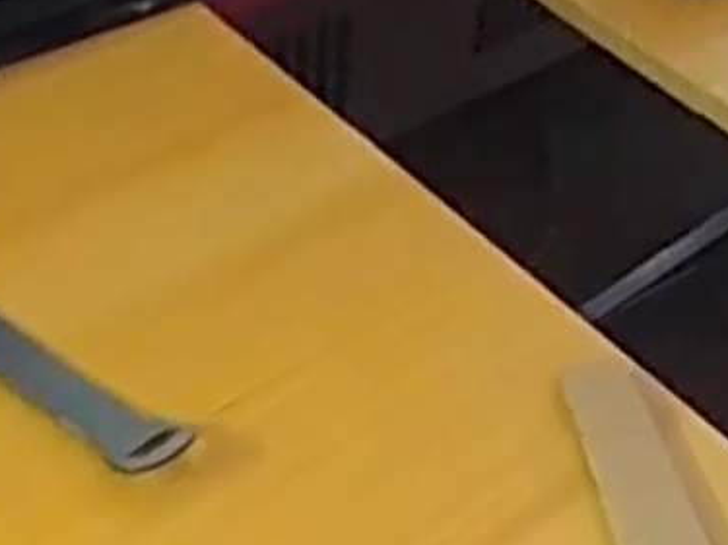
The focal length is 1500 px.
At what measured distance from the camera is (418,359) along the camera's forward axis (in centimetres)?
49.6

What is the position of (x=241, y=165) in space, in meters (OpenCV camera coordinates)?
(-0.045, -0.039, 0.548)

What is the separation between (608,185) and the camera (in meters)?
1.291

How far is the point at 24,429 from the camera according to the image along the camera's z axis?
1.544 feet

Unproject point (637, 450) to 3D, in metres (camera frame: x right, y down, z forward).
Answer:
(0.088, 0.057, 0.481)

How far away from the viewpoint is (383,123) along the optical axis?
1353 millimetres

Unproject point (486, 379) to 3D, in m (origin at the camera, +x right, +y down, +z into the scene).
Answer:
(0.040, 0.035, 0.493)

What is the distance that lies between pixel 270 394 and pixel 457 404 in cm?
6.0

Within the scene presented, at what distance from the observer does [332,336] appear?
0.502m

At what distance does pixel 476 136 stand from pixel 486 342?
0.852 metres

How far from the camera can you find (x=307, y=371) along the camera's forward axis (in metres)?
0.492

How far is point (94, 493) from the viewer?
0.457 metres

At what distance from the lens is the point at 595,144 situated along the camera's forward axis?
1.286m

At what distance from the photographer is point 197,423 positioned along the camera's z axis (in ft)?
1.576
